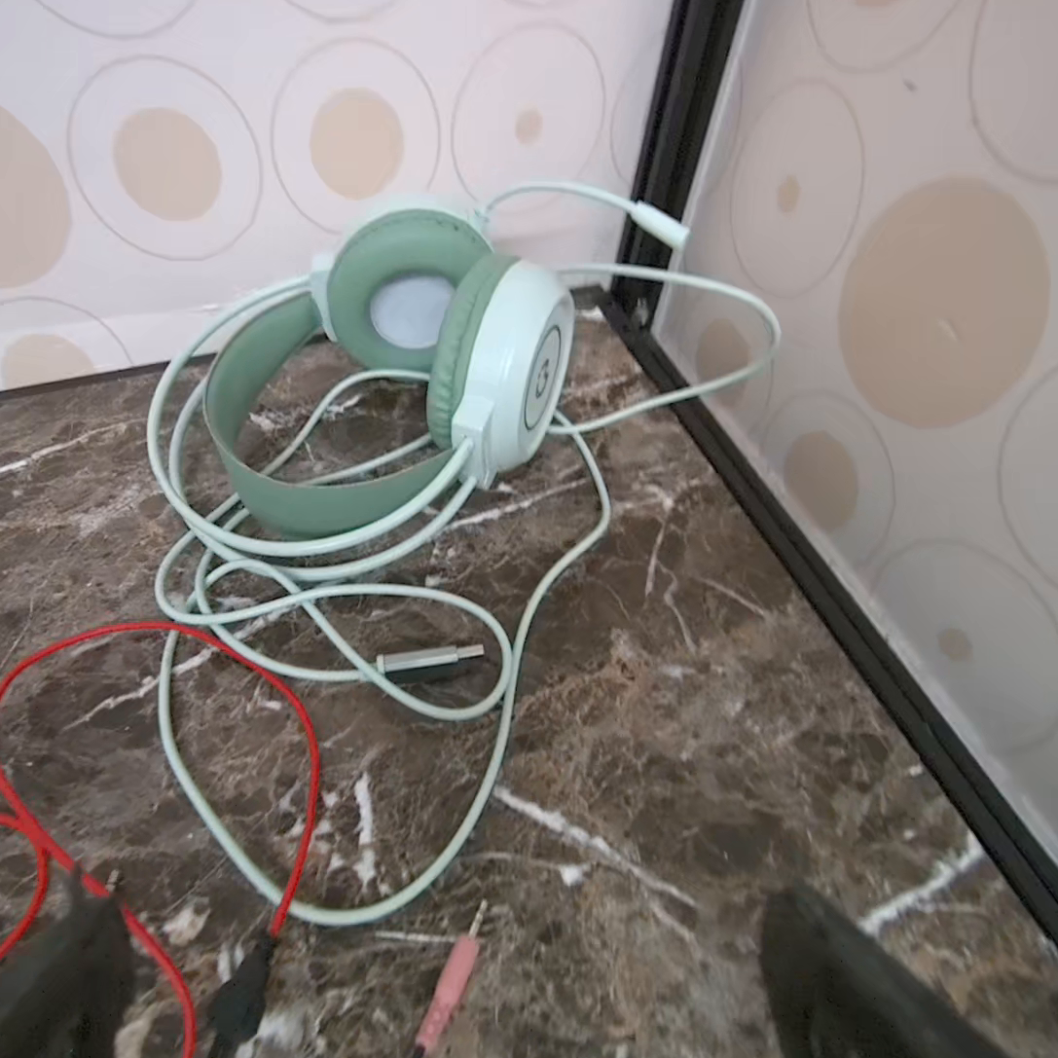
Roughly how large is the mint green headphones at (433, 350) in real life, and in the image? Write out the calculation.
Actual size: about 17.0 cm
Edges: (249, 510), (534, 263)
Size in pixels = sqrt((534 - 249)^2 + (510 - 263)^2) = 377 px
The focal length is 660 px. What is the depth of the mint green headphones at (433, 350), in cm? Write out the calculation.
Depth = focal length * actual size / size in pixels = 660 * 17.0 / 377 = 29.8 cm
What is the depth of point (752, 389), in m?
0.435
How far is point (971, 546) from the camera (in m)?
0.313
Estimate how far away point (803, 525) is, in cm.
41.4
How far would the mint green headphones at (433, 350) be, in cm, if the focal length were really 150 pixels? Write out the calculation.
Depth = focal length * actual size / size in pixels = 150 * 17.0 / 377 = 6.8 cm
